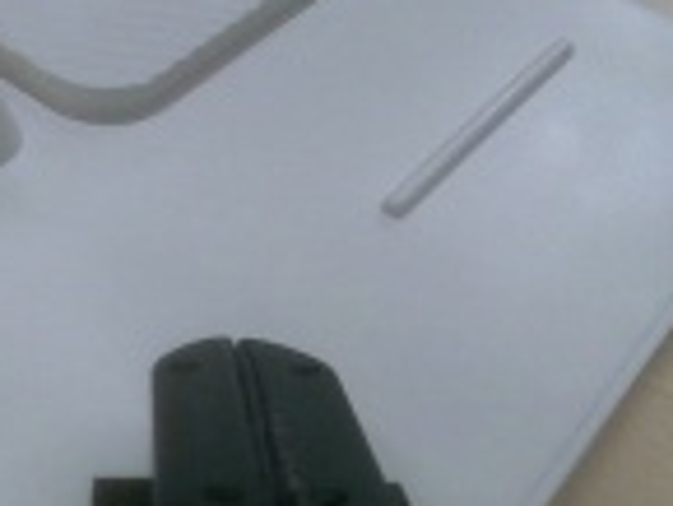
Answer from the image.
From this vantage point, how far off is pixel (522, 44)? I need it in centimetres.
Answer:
18.2 centimetres
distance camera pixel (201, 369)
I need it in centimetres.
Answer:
9.5 centimetres
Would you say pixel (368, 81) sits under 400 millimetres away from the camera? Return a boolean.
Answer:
true
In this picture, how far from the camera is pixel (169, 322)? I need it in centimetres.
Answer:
12.7 centimetres
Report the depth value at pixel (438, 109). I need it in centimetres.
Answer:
16.6 centimetres
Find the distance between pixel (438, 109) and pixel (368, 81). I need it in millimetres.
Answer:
12 millimetres
